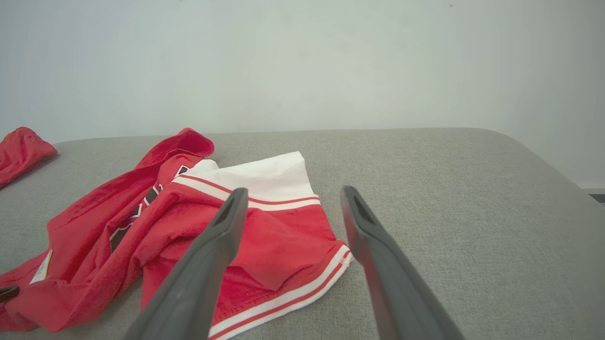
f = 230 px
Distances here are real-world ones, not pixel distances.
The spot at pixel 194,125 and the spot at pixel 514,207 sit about 71.9 centimeters from each other.
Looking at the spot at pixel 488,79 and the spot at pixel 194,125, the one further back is the spot at pixel 194,125.
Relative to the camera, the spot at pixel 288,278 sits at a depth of 18.6 centimeters.
